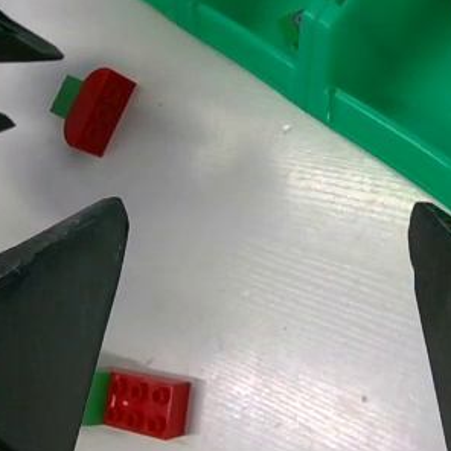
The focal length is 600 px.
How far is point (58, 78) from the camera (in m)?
0.493
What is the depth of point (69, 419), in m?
0.115
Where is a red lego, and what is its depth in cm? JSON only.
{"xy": [147, 406], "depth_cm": 35.6}
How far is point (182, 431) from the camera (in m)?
0.357
